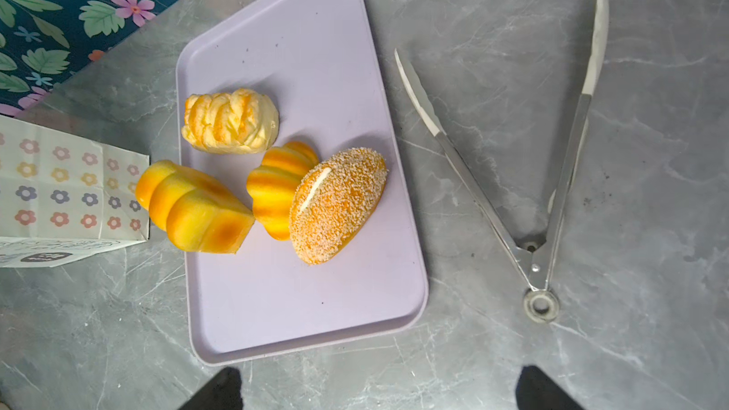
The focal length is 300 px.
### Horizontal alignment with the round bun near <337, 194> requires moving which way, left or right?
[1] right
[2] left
[2]

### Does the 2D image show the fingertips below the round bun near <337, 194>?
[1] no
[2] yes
[2]

